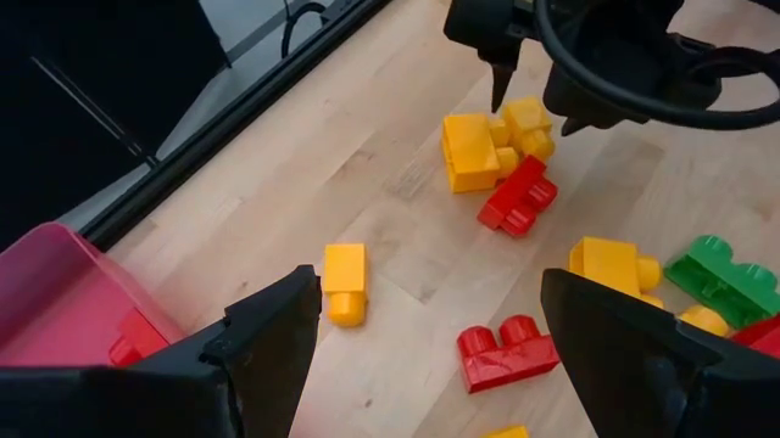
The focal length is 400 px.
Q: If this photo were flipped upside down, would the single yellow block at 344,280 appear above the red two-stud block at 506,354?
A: no
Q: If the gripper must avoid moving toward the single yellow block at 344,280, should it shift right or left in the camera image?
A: right
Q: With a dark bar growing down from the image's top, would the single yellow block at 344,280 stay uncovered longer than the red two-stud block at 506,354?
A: no
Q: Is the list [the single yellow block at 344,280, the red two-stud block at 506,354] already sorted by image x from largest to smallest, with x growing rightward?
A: no
